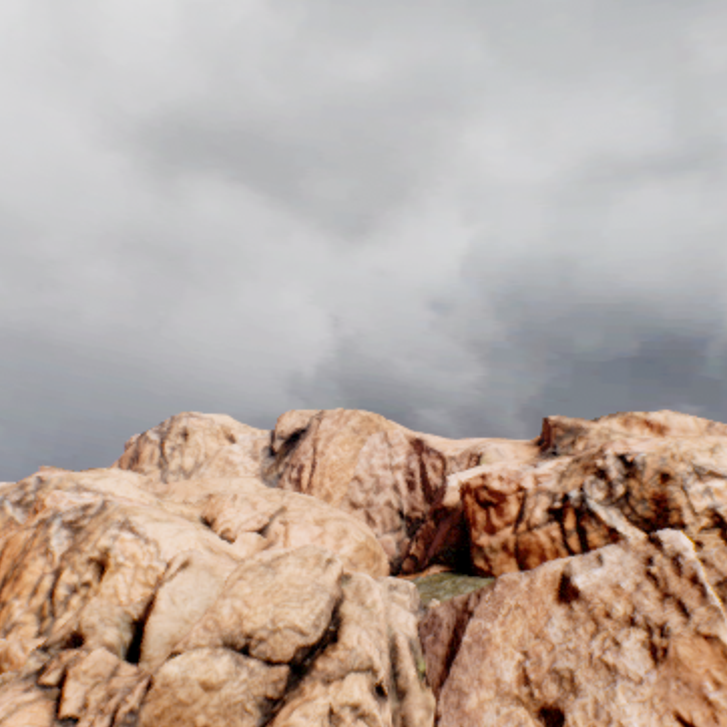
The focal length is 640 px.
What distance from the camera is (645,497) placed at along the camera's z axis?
6097 cm

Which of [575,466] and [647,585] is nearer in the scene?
[647,585]

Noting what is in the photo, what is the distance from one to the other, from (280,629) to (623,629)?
5.99 metres

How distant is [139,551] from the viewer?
54123mm

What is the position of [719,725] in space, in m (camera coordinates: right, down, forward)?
(5.31, 5.44, 9.32)

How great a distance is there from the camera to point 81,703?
38.9ft

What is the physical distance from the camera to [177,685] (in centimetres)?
1091

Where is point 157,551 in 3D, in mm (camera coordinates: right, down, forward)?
(-17402, 16206, 54378)

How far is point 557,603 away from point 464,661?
2.06 m

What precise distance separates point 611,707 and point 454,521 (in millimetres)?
70702

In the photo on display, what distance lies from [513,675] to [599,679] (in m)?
1.57

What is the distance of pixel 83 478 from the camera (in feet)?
234

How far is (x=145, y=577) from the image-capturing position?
173 ft

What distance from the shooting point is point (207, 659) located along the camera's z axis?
11012 millimetres

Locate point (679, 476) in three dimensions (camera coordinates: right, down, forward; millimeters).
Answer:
(29848, 10992, 59767)

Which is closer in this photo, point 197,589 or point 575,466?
point 197,589

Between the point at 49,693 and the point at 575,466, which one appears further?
the point at 575,466

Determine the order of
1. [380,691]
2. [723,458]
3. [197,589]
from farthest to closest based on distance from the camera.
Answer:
[723,458]
[197,589]
[380,691]

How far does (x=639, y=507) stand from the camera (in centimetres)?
6114

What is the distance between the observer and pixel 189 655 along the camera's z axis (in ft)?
36.6

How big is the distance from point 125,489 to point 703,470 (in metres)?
60.8

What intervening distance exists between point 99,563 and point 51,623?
5523mm

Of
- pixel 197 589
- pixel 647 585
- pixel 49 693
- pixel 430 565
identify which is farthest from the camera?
pixel 430 565
